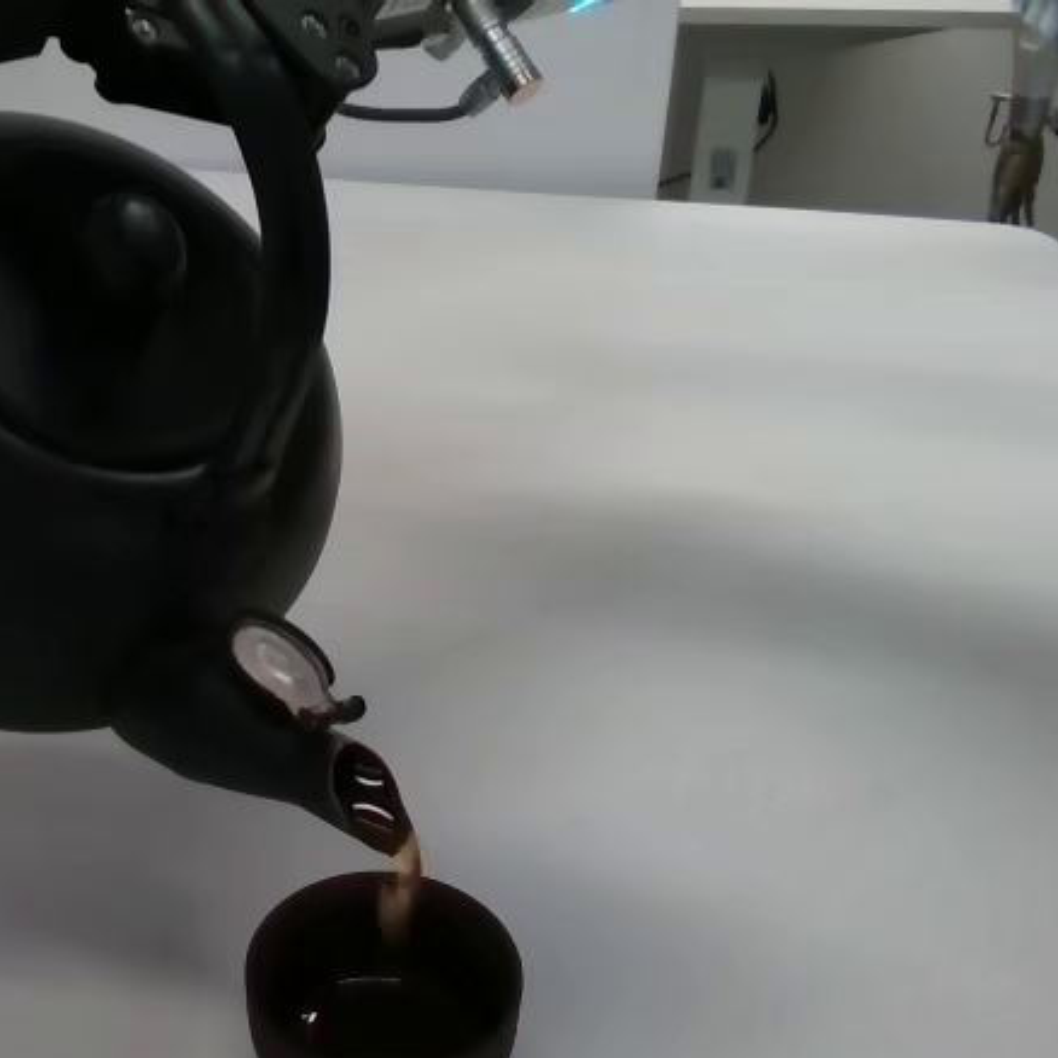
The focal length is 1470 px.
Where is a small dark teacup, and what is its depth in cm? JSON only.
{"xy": [382, 1003], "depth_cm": 29.6}
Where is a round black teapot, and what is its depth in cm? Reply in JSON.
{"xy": [15, 436], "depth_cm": 25.3}
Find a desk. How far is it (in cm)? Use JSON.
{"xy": [730, 411], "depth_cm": 56.2}
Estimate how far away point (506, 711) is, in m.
0.395
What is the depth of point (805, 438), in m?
0.540
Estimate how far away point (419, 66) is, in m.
0.823
